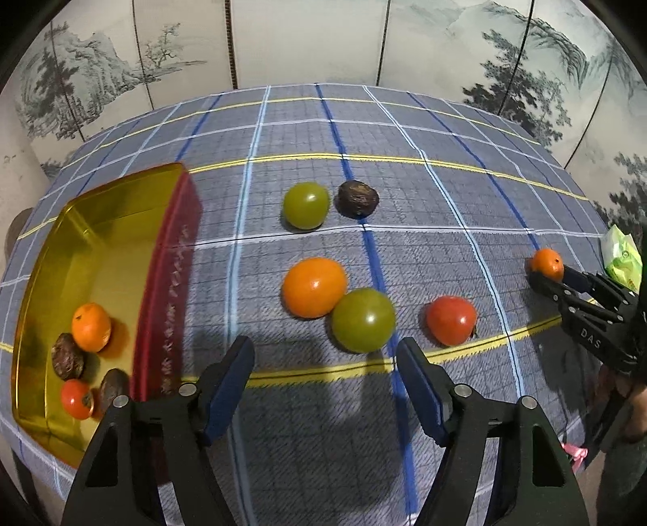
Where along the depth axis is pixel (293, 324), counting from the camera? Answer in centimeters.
16 cm
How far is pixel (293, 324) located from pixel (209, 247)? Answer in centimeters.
9 cm
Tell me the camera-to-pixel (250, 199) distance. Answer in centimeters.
21 cm
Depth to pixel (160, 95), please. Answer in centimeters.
67 cm
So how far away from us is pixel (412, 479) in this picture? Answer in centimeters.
10 cm
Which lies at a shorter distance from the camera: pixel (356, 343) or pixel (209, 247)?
Pixel (356, 343)
